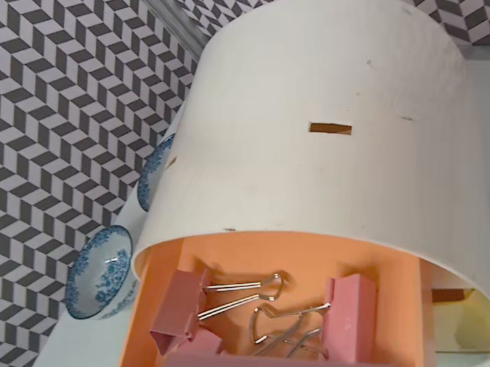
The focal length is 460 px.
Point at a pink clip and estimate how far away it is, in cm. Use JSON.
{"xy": [353, 295], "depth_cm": 22.8}
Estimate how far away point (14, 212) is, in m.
0.665
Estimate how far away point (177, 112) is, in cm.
84.4
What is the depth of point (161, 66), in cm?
81.4
